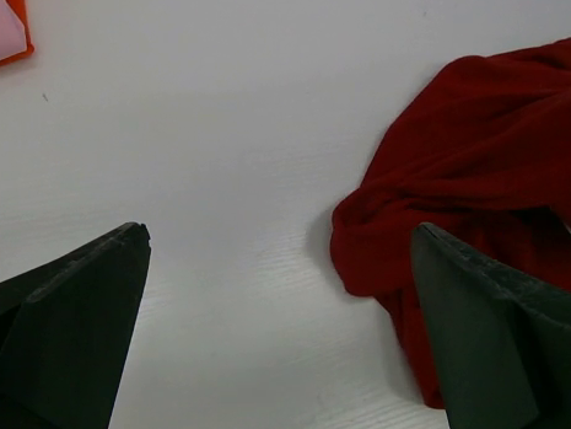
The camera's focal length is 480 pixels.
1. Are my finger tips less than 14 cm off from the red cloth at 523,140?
no
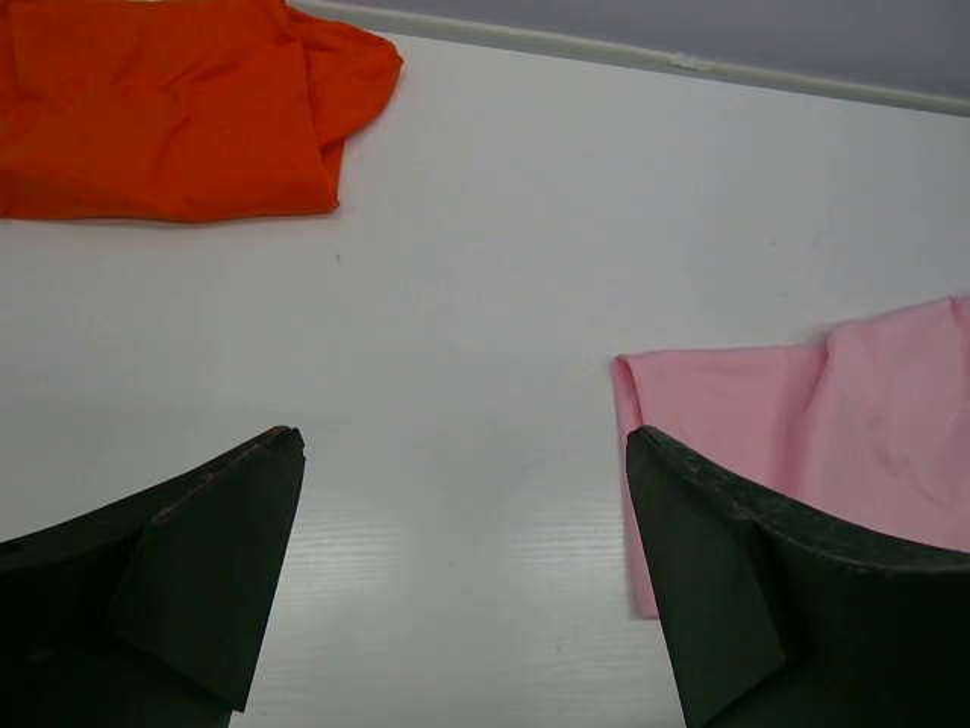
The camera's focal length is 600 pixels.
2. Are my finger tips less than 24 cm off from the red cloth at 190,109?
no
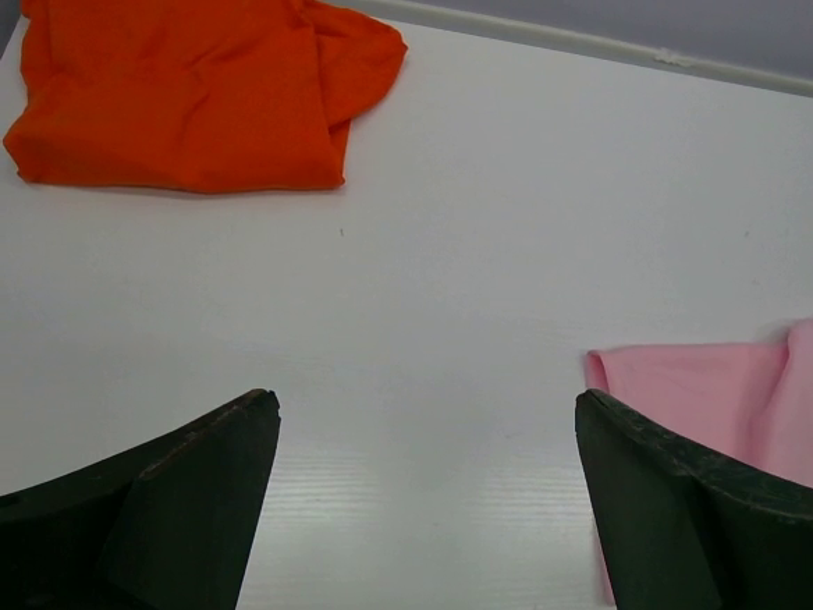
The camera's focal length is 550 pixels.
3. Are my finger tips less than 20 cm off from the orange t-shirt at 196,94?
no
